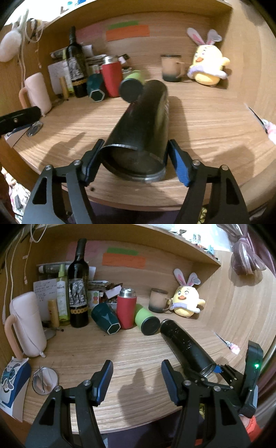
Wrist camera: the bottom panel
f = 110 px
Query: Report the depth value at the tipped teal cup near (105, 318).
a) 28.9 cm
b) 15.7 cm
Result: a
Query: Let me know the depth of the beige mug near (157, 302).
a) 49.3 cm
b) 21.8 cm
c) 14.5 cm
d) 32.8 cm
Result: a
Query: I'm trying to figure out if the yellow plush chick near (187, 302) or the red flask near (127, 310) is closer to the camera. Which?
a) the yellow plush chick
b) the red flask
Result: b
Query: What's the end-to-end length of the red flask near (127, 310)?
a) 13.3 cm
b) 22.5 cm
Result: a
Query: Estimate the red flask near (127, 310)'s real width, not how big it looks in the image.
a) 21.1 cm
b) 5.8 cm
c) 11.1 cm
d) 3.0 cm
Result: b
